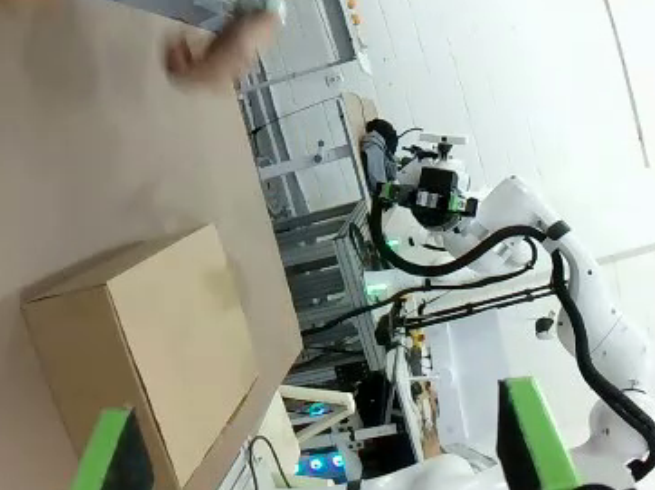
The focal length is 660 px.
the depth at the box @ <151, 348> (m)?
0.504 metres

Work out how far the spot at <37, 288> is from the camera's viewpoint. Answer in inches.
19.8 inches

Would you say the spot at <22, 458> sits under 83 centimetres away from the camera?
yes

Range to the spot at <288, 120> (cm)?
416.1 centimetres

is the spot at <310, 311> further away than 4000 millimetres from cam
no

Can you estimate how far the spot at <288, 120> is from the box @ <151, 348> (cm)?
376.5 centimetres

